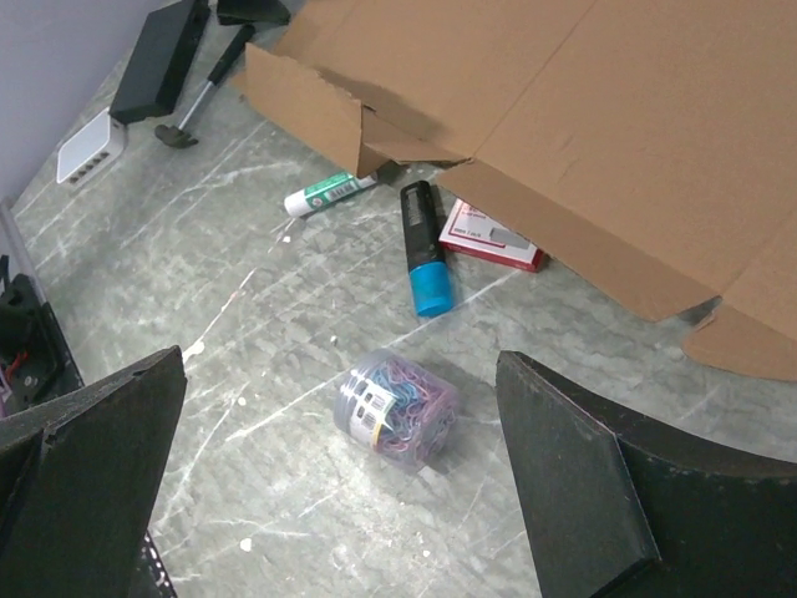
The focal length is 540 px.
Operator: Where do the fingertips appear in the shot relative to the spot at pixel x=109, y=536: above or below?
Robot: The fingertips appear above the spot at pixel x=109, y=536 in the shot.
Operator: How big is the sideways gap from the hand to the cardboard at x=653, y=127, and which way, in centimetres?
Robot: Measured sideways from the fingers, the position of the cardboard at x=653, y=127 is 18.9 cm to the right.
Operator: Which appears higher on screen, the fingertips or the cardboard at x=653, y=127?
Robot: In the picture, the cardboard at x=653, y=127 appears higher than the fingertips.
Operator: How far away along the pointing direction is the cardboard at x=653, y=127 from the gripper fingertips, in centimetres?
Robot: The along-axis distance from the fingertips to the cardboard at x=653, y=127 works out to 21.8 cm.
